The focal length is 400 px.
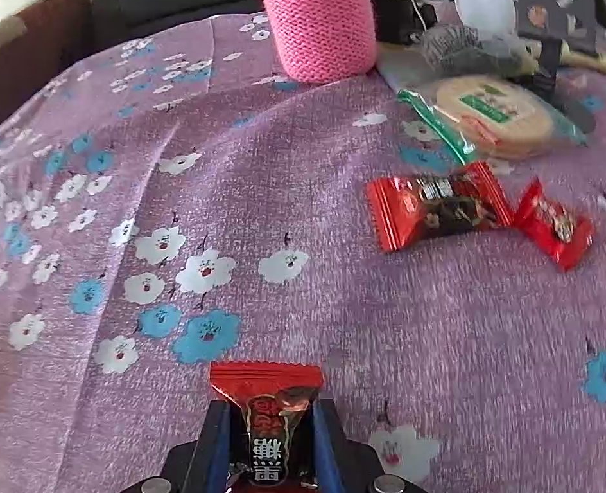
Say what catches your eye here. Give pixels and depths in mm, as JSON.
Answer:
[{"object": "small red candy packet", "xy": [266, 393], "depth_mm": 110}, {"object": "round cracker pack", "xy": [493, 116], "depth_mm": 199}, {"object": "purple flowered bench", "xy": [483, 351], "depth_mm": 126}, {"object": "pink knit-sleeved flask", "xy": [313, 7], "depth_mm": 234}]

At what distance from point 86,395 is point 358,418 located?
0.107m

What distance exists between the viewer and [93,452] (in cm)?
11.7

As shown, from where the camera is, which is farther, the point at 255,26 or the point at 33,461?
the point at 255,26

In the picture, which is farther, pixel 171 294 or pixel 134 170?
pixel 134 170

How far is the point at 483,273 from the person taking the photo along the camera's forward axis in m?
0.147

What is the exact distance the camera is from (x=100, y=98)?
37.4 cm

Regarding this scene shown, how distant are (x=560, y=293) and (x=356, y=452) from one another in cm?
10.9

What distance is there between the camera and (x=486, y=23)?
30.0 cm

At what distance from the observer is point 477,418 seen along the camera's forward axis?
0.362 ft

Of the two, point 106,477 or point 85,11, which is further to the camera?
point 85,11

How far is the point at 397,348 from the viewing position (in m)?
0.132

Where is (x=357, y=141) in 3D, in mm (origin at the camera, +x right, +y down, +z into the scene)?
(30, -57, 208)

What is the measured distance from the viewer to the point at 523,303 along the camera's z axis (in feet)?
0.443

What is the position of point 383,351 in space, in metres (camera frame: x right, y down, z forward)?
(0.028, 0.036, 0.132)

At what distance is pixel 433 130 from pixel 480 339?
134 mm

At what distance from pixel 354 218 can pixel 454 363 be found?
7.6cm

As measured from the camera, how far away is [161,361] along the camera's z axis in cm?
14.1
